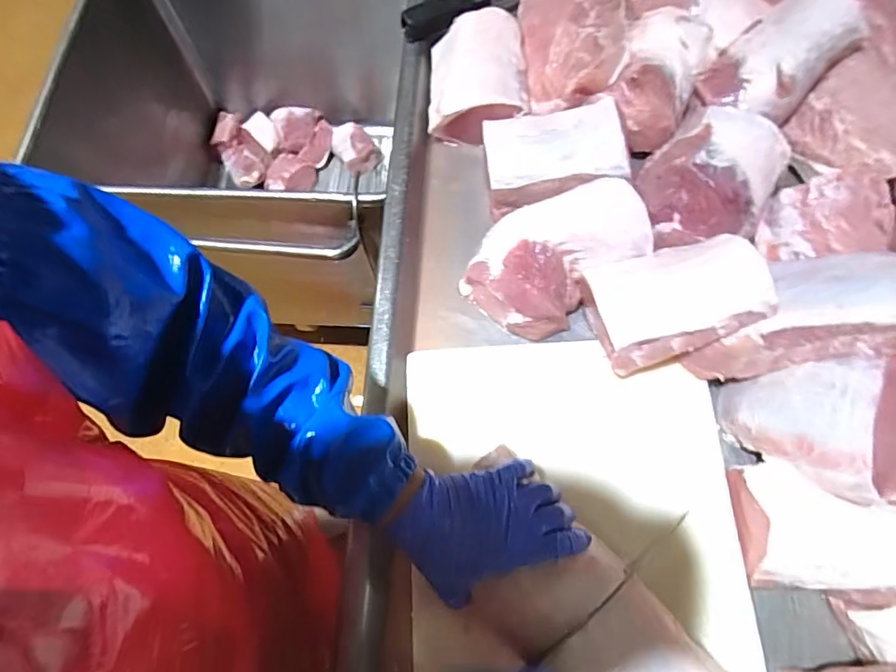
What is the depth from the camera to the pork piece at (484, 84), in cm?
64.8
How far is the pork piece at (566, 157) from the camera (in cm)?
58.7
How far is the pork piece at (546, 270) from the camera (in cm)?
58.0
